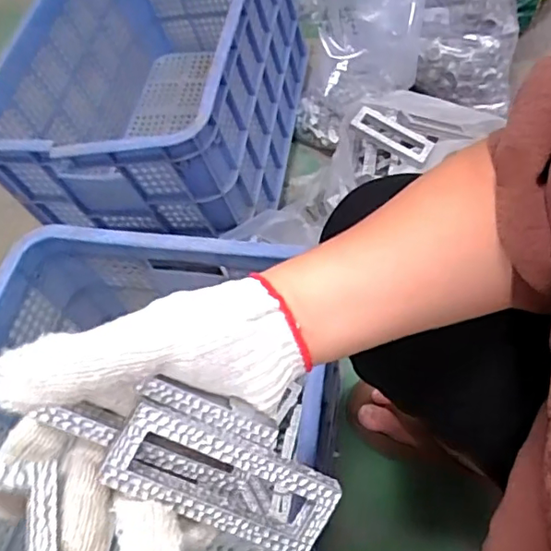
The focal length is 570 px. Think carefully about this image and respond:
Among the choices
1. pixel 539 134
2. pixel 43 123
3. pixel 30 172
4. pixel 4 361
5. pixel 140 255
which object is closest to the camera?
pixel 4 361

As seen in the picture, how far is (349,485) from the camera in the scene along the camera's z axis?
0.713 m

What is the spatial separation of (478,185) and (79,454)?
0.247 metres

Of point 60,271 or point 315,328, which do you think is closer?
point 315,328

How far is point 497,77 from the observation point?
94.0 centimetres

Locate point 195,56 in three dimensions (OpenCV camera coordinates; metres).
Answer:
(-0.154, -0.429, 1.115)

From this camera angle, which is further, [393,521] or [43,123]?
[43,123]

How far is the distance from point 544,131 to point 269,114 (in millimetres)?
641

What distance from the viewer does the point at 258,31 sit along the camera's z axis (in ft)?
2.669

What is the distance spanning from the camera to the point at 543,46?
109.1cm

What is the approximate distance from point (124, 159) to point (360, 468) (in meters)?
0.478

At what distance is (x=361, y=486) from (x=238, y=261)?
33.4 centimetres

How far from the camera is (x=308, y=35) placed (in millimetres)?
1121

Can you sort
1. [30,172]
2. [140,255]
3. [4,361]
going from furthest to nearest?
[30,172] → [140,255] → [4,361]

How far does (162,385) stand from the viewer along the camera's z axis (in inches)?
10.73

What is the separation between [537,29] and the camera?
1069 mm

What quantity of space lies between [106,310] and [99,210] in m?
0.140

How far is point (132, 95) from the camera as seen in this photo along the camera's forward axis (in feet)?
3.540

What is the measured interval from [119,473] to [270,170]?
686mm

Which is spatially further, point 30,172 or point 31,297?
point 30,172

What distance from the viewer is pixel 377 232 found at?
311mm

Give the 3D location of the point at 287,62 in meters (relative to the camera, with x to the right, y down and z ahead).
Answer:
(0.022, -0.363, 0.956)

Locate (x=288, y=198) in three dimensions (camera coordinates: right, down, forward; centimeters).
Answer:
(2.4, -13.1, 96.1)
